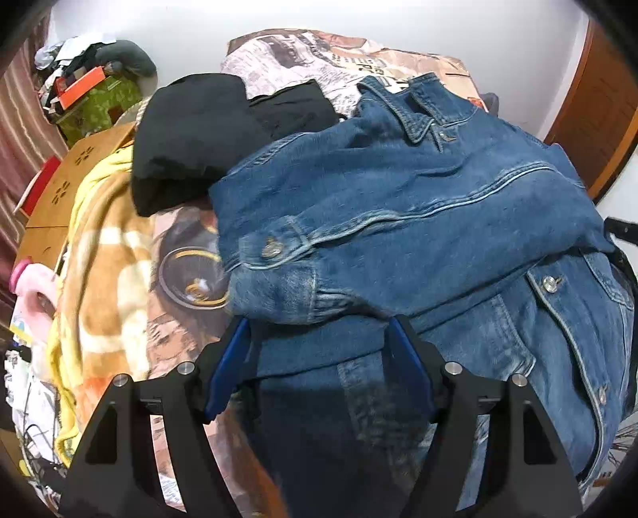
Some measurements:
With pixel (x=339, y=243) set to zero depth, pixel (x=137, y=363) sits at 4cm.
The vector from pixel (x=268, y=404) to pixel (x=348, y=94) has a length of 38cm.
In camera coordinates, pixel (x=346, y=203) has a depth of 18cm.
In camera coordinates, pixel (x=348, y=94) has a depth of 31cm.
Measured from the camera, pixel (x=268, y=404) is 12cm away.
